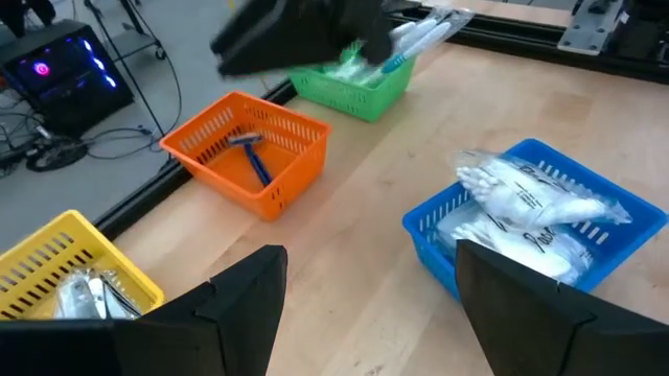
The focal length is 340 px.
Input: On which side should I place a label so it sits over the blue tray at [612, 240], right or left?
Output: Right
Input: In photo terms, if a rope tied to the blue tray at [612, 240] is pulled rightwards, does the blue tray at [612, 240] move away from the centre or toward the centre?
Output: Away from the centre
